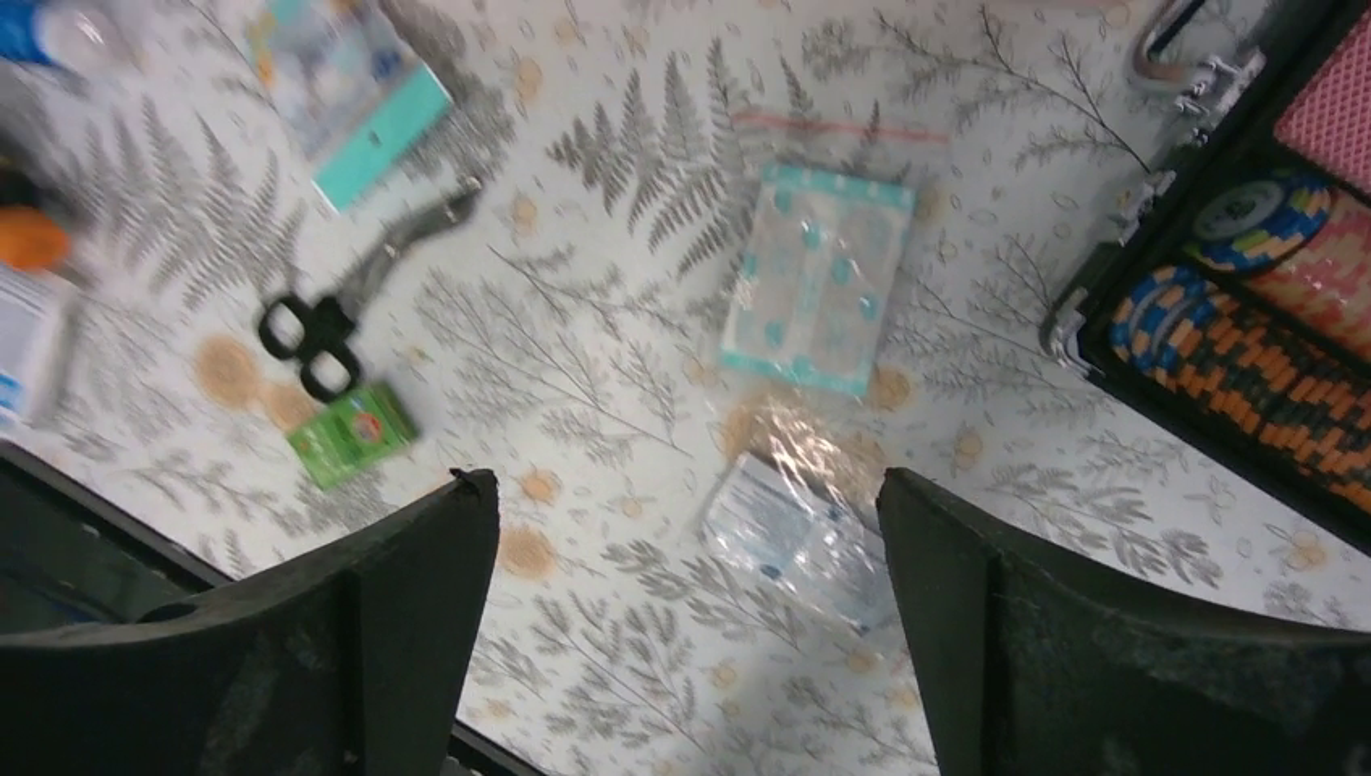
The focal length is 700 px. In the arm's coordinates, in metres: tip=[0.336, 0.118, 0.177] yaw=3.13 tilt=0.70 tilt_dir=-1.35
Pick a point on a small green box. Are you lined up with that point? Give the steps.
Small green box: at (359, 432)
Where the gripper would land if it went straight down: (761, 366)
Offset right in the picture ≈ -0.197 m
Offset up in the picture ≈ -0.037 m
Picture right, in the arm's axes = (cos(yaw), sin(yaw)) = (cos(3.13), sin(3.13)) = (-1.000, 0.012)
Picture up, in the arm's axes = (-sin(yaw), cos(yaw)) = (-0.012, -1.000)
Move = offset right × picture right + offset up × picture up = -0.197 × (-1.000, 0.012) + (-0.037) × (-0.012, -1.000) = (0.197, 0.035) m
Goal = tip + move = (0.336, 0.118) + (0.197, 0.035) = (0.533, 0.153) m
Length of the move = √(0.197² + 0.035²) = 0.200 m
Lined up (within 0.02 m)? 0.200 ≥ 0.02, so no
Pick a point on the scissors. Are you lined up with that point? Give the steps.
Scissors: at (325, 319)
Where the gripper would land if it went straight down: (761, 366)
Offset right in the picture ≈ -0.219 m
Offset up in the picture ≈ 0.017 m
Picture right, in the arm's axes = (cos(yaw), sin(yaw)) = (cos(3.13), sin(3.13)) = (-1.000, 0.012)
Picture up, in the arm's axes = (-sin(yaw), cos(yaw)) = (-0.012, -1.000)
Move = offset right × picture right + offset up × picture up = -0.219 × (-1.000, 0.012) + 0.017 × (-0.012, -1.000) = (0.219, -0.020) m
Goal = tip + move = (0.336, 0.118) + (0.219, -0.020) = (0.555, 0.098) m
Length of the move = √(0.219² + (-0.020)²) = 0.220 m
Lined up (within 0.02 m)? 0.220 ≥ 0.02, so no
